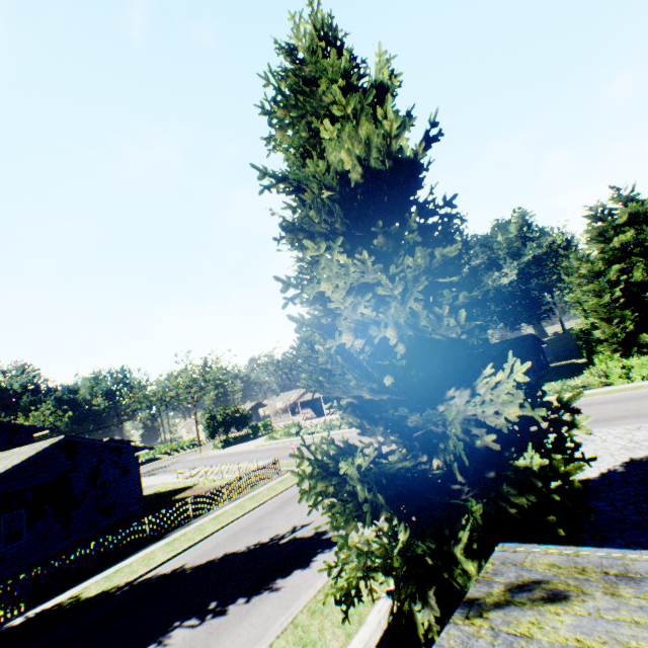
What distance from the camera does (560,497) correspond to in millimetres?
5648

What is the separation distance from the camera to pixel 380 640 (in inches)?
245

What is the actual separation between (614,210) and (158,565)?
7251 centimetres

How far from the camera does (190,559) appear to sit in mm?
13938

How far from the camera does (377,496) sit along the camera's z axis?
5906mm

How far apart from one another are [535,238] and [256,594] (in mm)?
89880

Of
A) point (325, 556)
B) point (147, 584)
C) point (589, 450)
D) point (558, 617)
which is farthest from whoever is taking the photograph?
point (589, 450)

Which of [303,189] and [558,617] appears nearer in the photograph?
[558,617]

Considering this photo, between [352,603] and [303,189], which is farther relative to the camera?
[303,189]

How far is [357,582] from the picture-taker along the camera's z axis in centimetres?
746

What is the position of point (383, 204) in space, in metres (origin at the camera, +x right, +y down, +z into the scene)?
(1.60, -3.25, 8.77)

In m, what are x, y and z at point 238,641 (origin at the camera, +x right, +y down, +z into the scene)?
(-2.18, 8.09, 8.26)

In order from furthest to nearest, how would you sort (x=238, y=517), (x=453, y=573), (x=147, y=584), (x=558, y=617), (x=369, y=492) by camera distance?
1. (x=238, y=517)
2. (x=147, y=584)
3. (x=369, y=492)
4. (x=453, y=573)
5. (x=558, y=617)

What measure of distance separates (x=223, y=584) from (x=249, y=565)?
1.13m

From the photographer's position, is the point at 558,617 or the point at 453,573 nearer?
the point at 558,617

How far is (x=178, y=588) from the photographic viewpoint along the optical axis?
1167cm

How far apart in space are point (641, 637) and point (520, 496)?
4616 millimetres

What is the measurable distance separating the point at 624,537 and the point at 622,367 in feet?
78.5

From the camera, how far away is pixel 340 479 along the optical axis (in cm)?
678

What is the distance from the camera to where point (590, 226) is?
53469 millimetres

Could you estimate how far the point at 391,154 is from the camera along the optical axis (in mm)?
7340

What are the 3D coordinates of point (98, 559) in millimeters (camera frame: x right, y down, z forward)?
(-11701, 12227, 16828)

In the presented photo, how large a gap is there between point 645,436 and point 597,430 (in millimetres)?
2409
